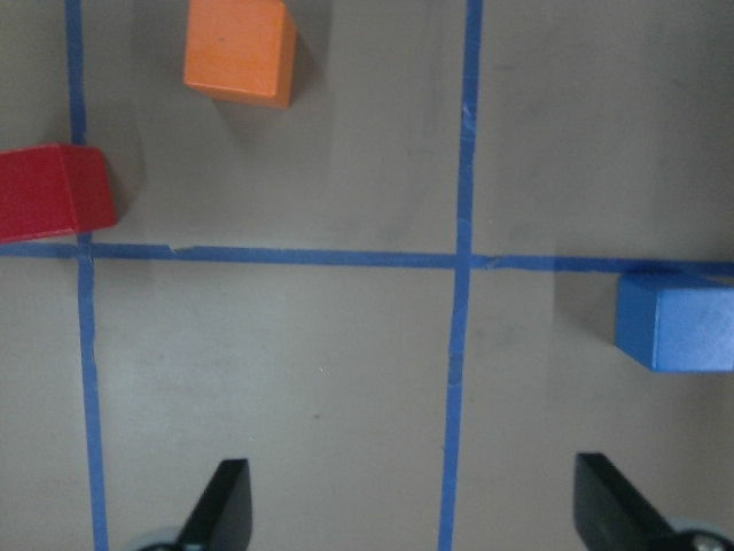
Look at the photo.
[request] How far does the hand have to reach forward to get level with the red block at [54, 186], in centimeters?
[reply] 13.9 centimeters
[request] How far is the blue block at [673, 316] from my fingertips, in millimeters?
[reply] 219 millimeters
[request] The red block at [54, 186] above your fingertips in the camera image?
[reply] yes
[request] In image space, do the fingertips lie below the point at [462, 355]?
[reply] yes
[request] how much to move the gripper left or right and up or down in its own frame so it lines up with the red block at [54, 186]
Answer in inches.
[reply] 7.2 inches to the left, 3.6 inches up
